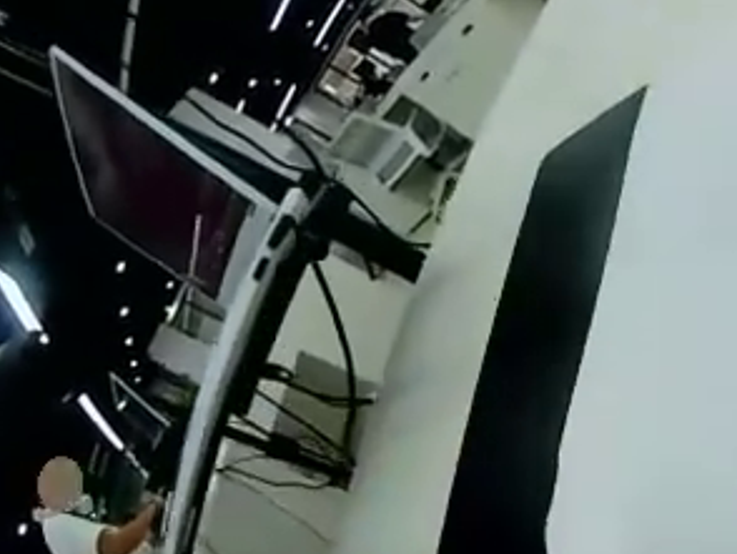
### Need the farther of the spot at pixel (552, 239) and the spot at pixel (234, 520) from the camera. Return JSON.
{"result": "spot at pixel (234, 520)"}

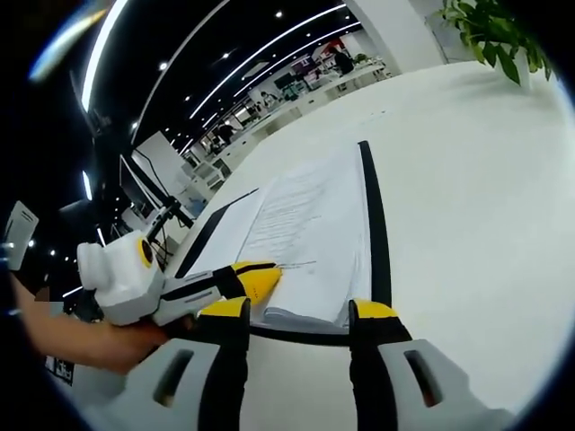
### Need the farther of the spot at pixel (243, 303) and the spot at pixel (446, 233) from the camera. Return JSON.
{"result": "spot at pixel (446, 233)"}

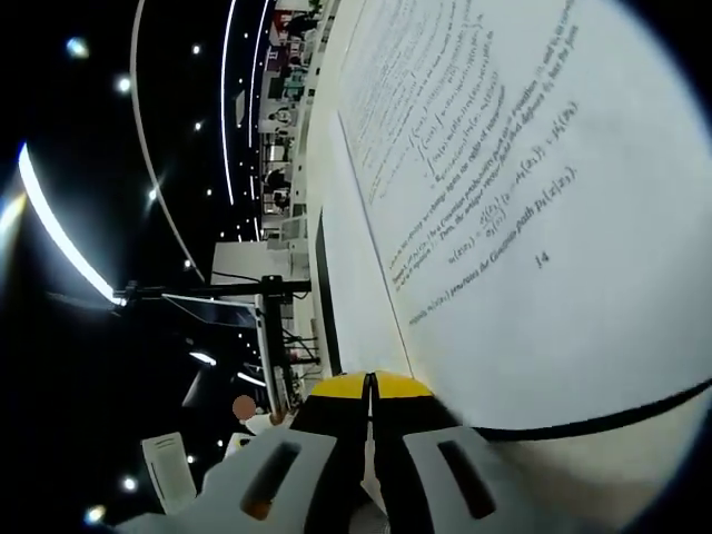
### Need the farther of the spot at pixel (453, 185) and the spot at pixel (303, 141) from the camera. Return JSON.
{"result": "spot at pixel (303, 141)"}

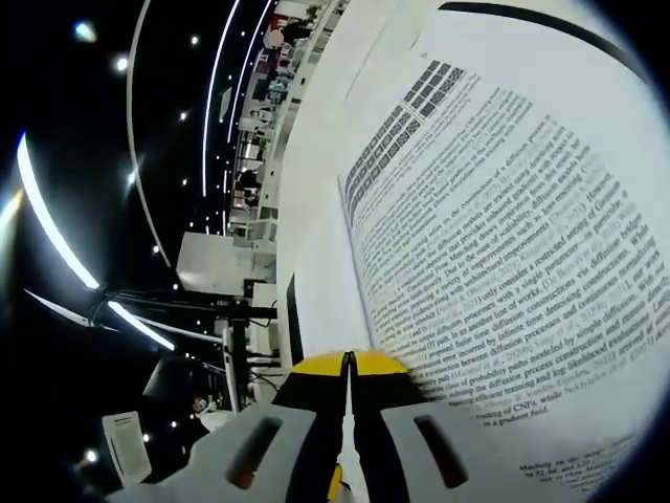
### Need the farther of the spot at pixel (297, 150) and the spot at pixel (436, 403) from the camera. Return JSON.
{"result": "spot at pixel (297, 150)"}

